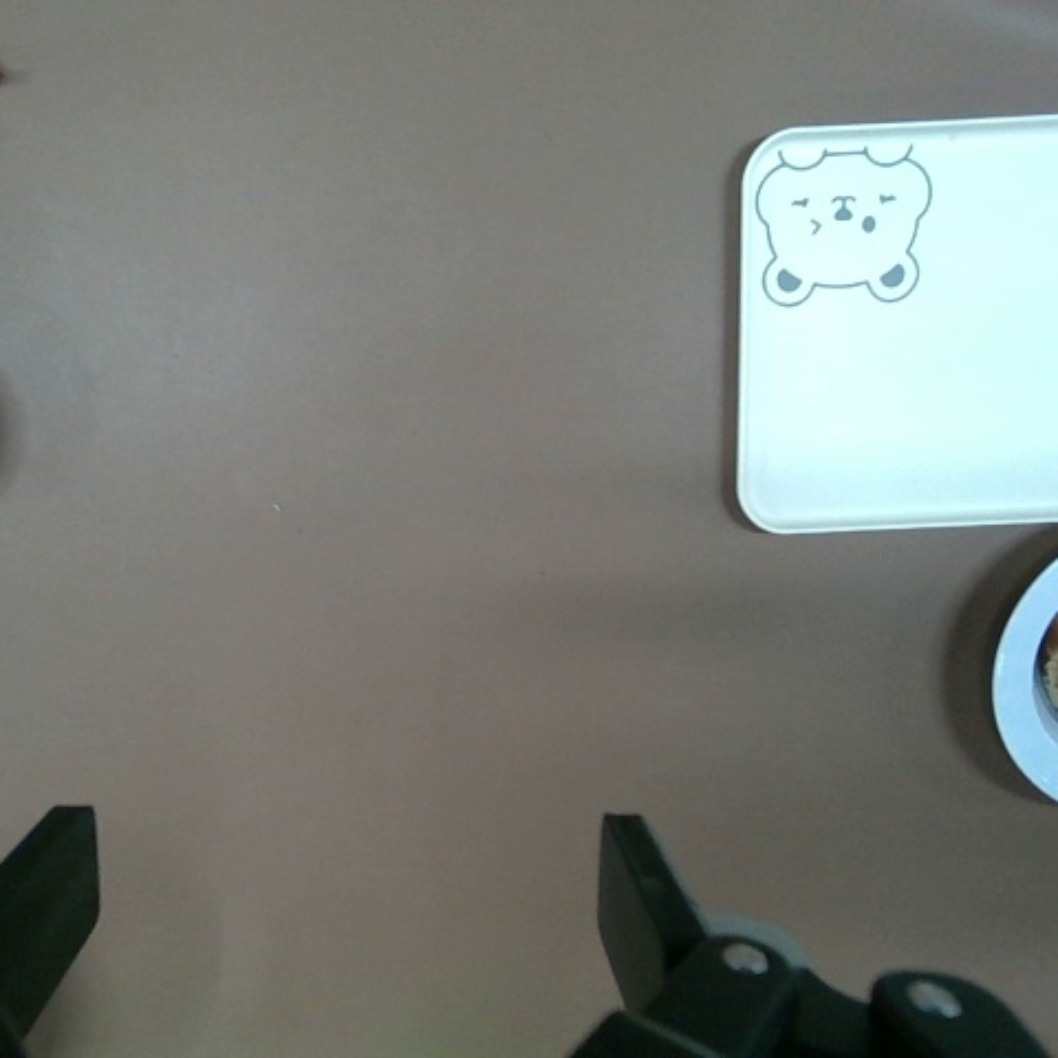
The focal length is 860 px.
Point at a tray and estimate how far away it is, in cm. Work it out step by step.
Pixel: (922, 254)
Opposite edges: (920, 124), (920, 525)
Apparent size = 525 - 124 = 401 px
Physical size ≈ 26.6 cm
Depth = focal length * physical size / apparent size = 860 * 26.6 / 401 = 57.0 cm
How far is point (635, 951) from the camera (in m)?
0.125
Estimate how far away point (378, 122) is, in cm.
56.7
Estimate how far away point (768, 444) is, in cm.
58.9
